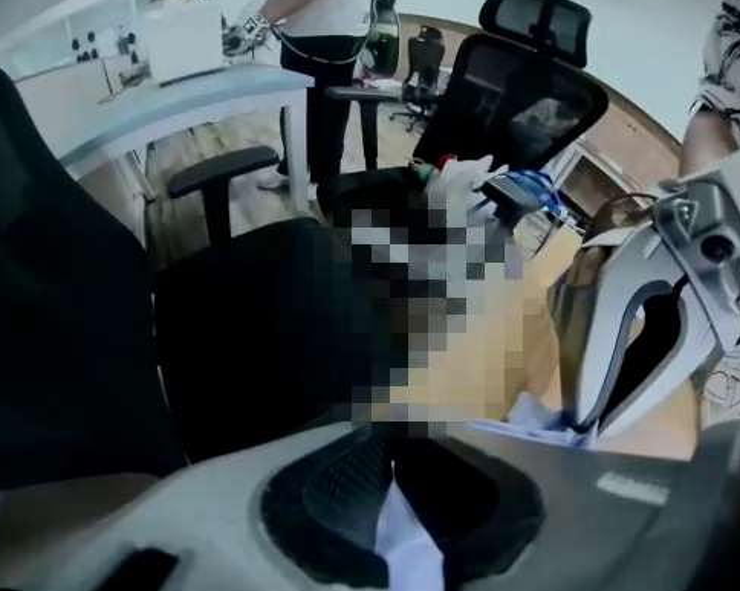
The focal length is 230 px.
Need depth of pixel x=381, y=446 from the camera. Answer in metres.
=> 0.090 m
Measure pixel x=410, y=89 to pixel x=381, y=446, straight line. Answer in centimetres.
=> 317.4 cm
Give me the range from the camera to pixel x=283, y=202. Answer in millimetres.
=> 1393 mm
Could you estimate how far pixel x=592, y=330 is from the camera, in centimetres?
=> 7.9 cm
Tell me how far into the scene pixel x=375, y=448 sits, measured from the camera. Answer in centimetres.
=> 8.6 cm
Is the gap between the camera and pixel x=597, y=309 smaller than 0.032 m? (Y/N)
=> N
